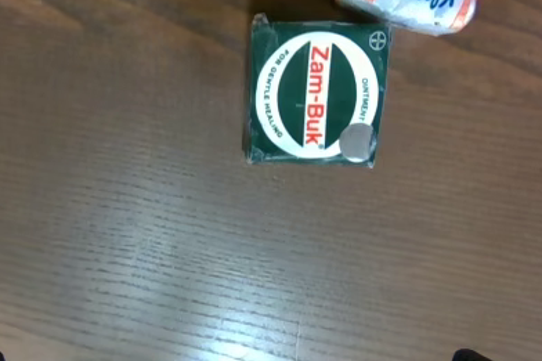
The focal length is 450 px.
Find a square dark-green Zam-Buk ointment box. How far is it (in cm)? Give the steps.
Position in the image: (318, 79)
Endpoints: (312, 162), (322, 23)
Size in pixels = sqrt((322 - 312)^2 + (162 - 23)^2) = 139 px
Real size: about 6.0 cm
Distance = focal length * real size / size in pixels = 450 * 6.0 / 139 = 19.4 cm
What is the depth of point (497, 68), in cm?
21.8
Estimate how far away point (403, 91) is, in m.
0.22
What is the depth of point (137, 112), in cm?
23.0
